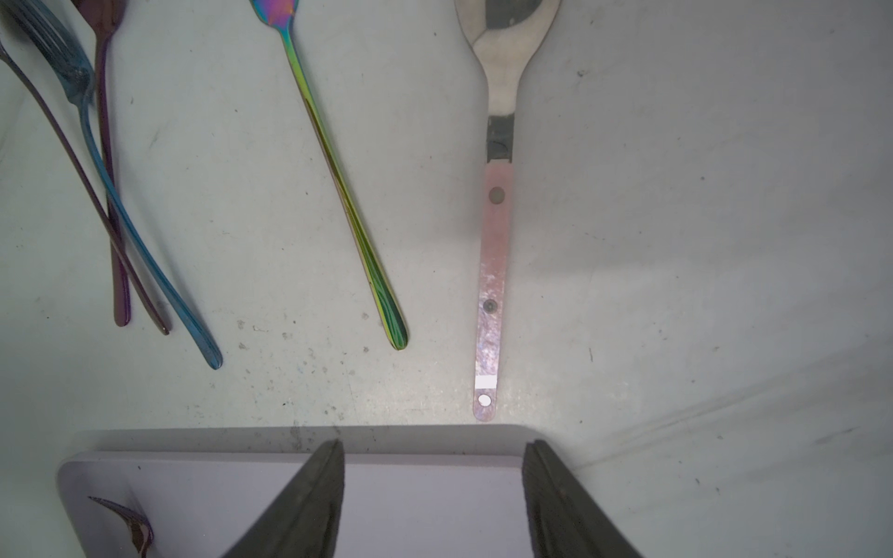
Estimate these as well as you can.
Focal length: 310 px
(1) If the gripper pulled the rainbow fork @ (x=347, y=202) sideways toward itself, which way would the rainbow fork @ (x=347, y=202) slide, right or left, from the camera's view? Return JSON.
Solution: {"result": "right"}
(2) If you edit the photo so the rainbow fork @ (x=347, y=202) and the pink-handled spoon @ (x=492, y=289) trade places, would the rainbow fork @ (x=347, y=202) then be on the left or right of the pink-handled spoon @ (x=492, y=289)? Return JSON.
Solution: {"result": "right"}
